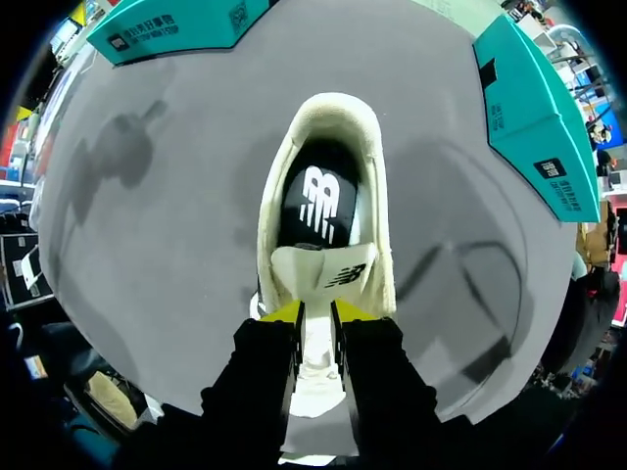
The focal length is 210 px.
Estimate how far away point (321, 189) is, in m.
0.16
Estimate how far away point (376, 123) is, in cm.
9.4
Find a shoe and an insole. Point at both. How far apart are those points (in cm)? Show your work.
Shoe: pixel (323, 232), depth ≈ 16.4 cm
Insole: pixel (323, 175), depth ≈ 16.2 cm
Offset in the image plane ≈ 4.5 cm
Depth offset = 16.4 - 16.2 = 0.2 cm
Straight-line distance = sqrt(offset in the image plane^2 + depth offset^2) = sqrt(4.5^2 + 0.2^2) = 4.5 cm
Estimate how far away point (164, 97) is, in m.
0.19
